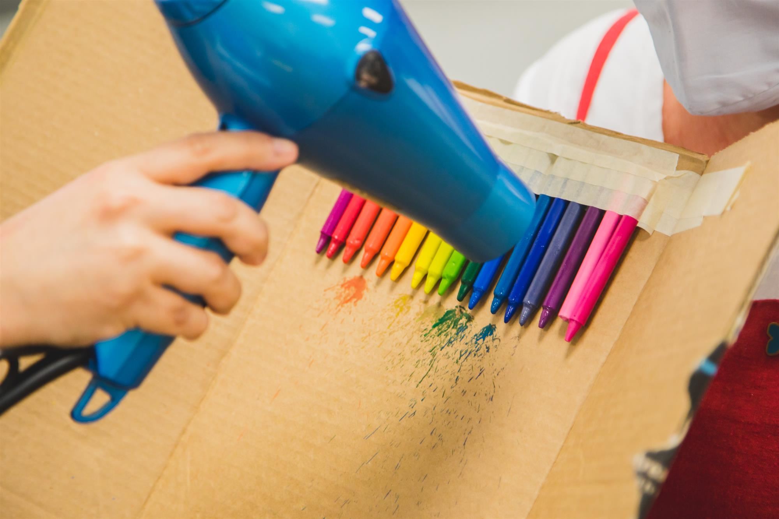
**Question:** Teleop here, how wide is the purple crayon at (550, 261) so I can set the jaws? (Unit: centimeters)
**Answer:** 0.7 cm

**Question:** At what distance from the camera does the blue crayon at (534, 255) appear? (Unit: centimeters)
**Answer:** 31.8 cm

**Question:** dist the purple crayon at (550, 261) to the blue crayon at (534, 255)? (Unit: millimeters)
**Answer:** 9 mm

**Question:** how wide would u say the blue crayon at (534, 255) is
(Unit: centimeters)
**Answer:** 0.7 cm

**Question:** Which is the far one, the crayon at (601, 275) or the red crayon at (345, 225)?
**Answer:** the red crayon

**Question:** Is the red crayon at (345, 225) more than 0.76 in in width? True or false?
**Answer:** false

